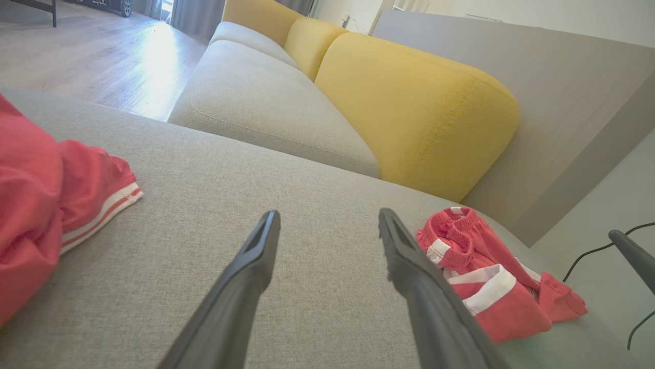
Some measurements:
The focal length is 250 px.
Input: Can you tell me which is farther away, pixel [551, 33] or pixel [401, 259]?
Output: Pixel [551, 33].
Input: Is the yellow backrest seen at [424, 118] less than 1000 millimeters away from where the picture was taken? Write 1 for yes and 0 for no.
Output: 1
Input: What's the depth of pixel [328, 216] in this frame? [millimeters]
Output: 315 millimeters.
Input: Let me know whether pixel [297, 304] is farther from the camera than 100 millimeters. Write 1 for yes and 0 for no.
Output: 1
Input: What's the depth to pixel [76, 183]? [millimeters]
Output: 163 millimeters.
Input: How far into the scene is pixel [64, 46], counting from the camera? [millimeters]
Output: 1247 millimeters.
